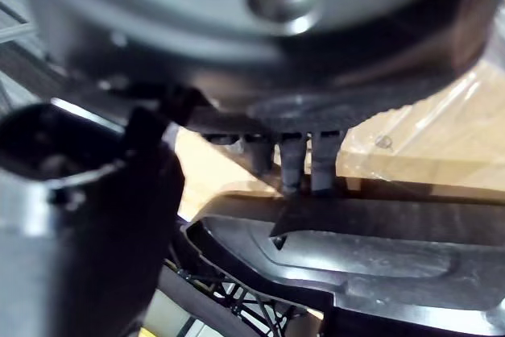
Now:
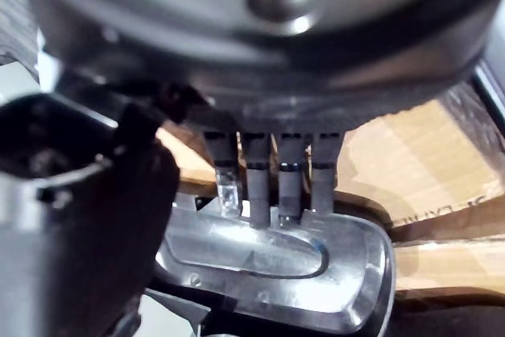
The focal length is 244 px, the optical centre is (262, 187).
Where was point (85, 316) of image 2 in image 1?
on the gripper
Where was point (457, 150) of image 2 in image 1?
out of view
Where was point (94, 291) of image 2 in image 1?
on the gripper
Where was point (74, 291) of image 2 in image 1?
on the gripper
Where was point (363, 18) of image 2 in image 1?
on the gripper
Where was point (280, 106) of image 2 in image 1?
on the gripper
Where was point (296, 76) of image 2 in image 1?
on the gripper
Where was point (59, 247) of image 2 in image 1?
on the gripper
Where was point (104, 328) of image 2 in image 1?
on the gripper
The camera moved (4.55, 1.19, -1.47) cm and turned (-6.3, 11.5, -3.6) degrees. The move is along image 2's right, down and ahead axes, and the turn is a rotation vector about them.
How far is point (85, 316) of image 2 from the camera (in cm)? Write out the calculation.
Same point in image 1: it moves with the camera, so can't triangulate
Estimated depth ~ 6.3 cm
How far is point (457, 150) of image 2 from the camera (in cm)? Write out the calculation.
Same point in image 1: out of view, so can't triangulate
Estimated depth ~ 15.4 cm
